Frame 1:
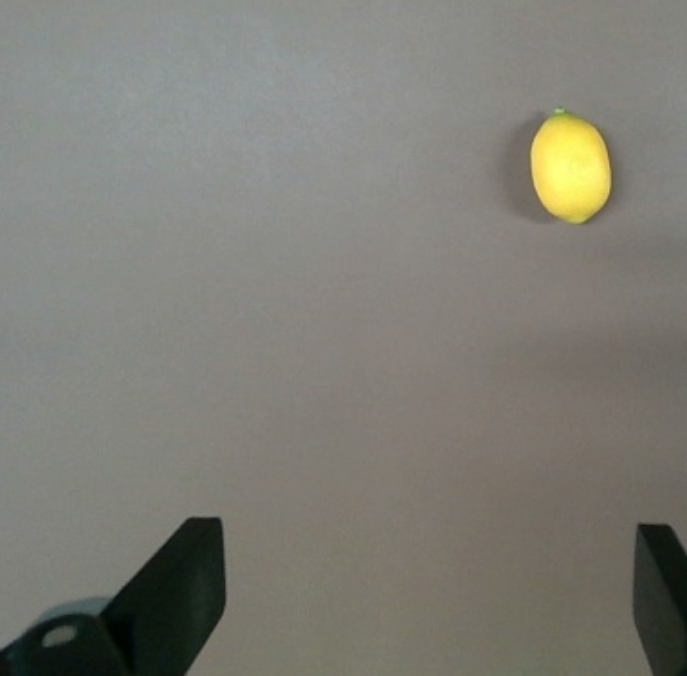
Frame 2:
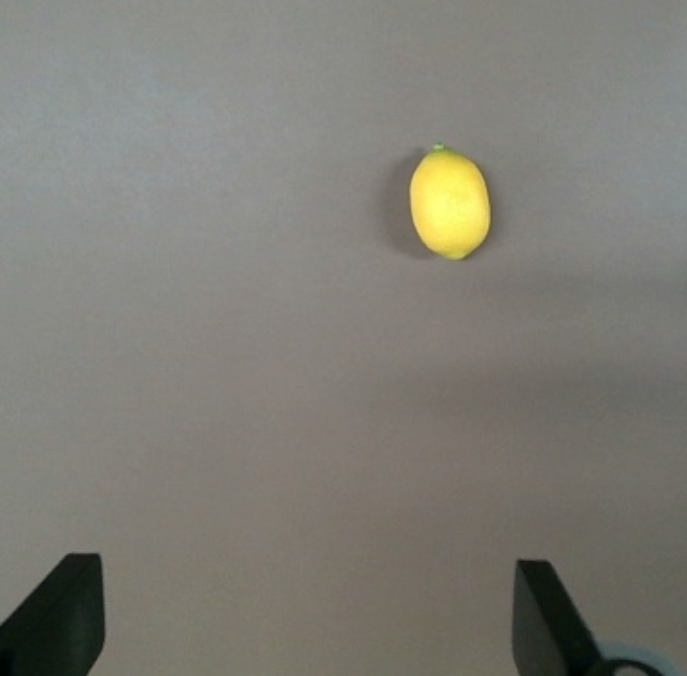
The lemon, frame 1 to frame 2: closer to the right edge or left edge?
left edge
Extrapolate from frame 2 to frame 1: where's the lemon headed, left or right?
right
